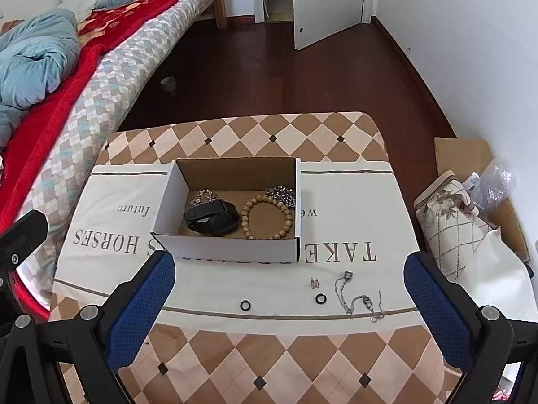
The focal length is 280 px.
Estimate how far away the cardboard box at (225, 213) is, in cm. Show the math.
True size ≈ 13.8 cm
Endpoints: (225, 260), (227, 158)
Size in the image = √((227 - 225)² + (260 - 158)²) = 102 px
Depth = focal length × true size / size in the image = 280 × 13.8 / 102 = 37.9 cm
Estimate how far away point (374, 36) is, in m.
1.805
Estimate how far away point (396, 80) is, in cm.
142.1
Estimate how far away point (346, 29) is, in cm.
187.5
